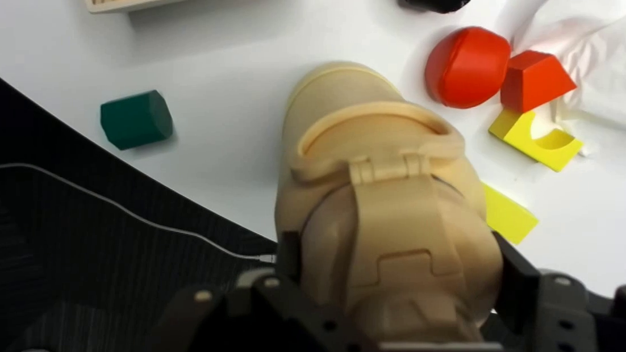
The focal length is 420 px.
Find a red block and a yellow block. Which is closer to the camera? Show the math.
Red block: at (539, 81), depth ≈ 30.3 cm
Yellow block: at (554, 148), depth ≈ 33.7 cm
Comparison: 30.3 < 33.7
Closer to the camera: red block
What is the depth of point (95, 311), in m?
1.464
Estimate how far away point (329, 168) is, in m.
0.139
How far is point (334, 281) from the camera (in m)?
0.131
